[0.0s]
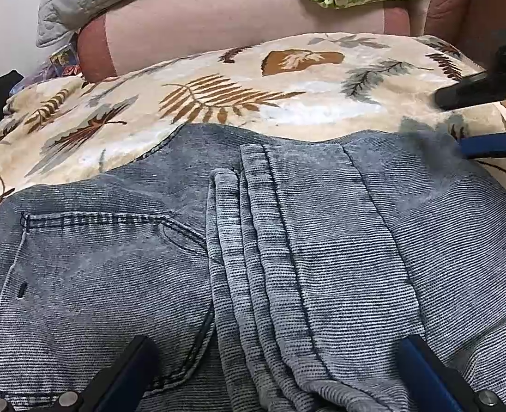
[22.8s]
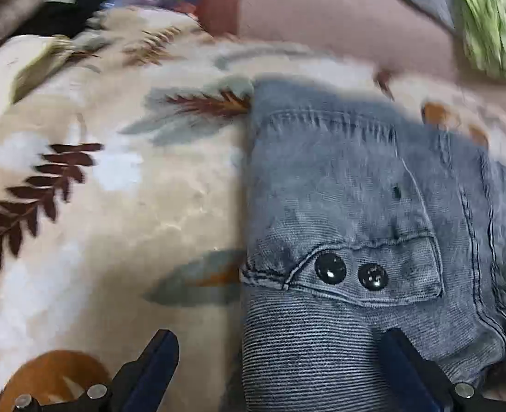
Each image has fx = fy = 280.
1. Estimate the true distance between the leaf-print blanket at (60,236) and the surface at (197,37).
Best guess: 422mm.
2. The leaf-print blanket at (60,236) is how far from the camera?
I'd say 156mm.
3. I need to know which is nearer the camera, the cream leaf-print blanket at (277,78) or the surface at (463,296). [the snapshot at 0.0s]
The nearer one is the surface at (463,296).
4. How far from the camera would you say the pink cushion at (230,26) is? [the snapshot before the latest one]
It's 515mm away.
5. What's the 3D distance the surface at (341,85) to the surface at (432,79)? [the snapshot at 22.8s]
Somewhere around 288mm.
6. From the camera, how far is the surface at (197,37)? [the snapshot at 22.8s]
435mm from the camera.
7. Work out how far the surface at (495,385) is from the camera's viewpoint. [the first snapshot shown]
Around 63mm.
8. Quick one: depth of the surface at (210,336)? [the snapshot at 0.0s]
Somewhere near 104mm.
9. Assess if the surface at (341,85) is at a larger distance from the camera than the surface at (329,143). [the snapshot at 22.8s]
yep
